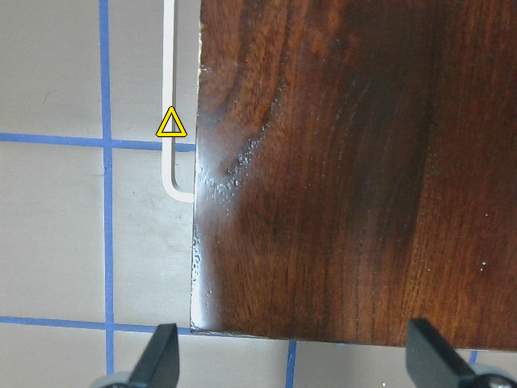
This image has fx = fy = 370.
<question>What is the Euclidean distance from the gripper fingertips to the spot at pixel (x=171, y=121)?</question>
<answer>~8.2 inches</answer>
